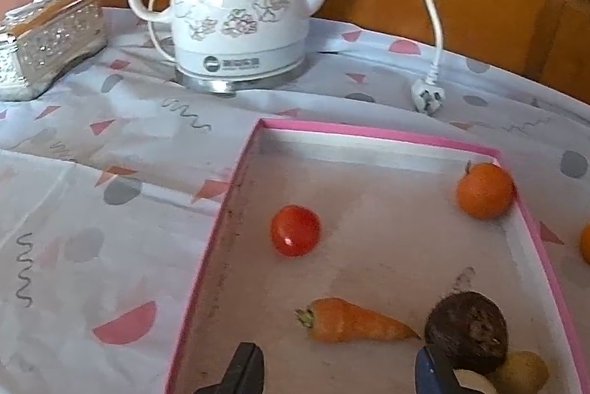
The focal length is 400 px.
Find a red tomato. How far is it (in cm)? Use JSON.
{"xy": [295, 225], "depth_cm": 21.9}
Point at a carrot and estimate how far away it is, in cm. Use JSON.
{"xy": [332, 320], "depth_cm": 18.5}
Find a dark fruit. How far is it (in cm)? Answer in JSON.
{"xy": [466, 329], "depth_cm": 18.2}
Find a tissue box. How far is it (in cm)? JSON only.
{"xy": [39, 38], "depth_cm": 33.8}
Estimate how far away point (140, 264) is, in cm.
22.0
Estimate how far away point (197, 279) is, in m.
0.18
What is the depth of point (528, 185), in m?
0.32
